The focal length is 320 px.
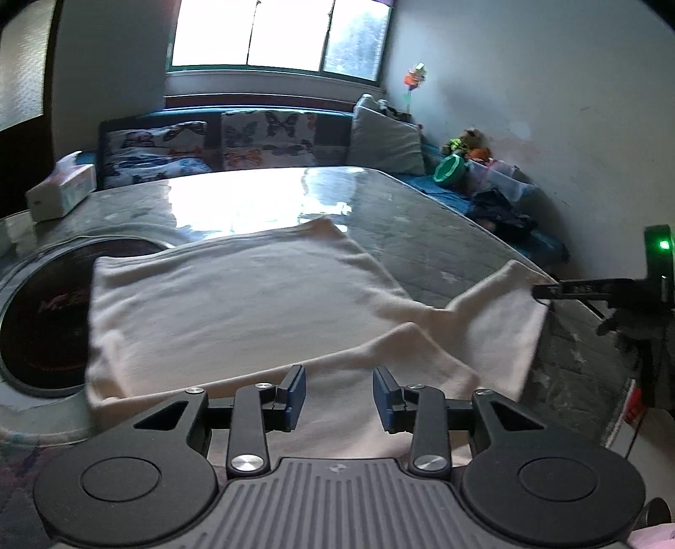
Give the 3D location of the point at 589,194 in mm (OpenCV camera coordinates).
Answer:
(1482, -608, 1340)

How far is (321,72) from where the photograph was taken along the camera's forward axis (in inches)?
90.08

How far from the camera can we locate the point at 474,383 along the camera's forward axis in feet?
0.64

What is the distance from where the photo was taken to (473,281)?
13.48 inches

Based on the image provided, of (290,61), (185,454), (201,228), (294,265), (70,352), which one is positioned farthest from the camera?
(290,61)

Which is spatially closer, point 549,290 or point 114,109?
point 549,290

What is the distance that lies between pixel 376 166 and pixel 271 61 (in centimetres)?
136.3

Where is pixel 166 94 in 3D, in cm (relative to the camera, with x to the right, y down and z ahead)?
(-126.8, -149.0, 169.7)

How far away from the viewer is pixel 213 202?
40.8 cm

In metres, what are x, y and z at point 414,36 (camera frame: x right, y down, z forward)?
(0.674, -2.328, 2.019)

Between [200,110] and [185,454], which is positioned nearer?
[185,454]

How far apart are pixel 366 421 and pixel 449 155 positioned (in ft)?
7.60

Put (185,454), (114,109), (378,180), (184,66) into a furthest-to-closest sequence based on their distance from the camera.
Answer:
(184,66), (114,109), (378,180), (185,454)

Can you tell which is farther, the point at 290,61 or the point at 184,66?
the point at 290,61

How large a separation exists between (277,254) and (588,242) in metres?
1.94

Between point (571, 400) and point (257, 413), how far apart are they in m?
0.27

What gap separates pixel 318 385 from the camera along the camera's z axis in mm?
194

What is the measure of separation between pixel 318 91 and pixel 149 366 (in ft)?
9.22

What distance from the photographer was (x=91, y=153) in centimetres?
114.6

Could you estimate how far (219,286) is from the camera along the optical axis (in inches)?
10.36

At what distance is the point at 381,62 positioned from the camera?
2443mm

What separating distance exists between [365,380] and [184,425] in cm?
14.3

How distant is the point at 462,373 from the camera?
0.20 m
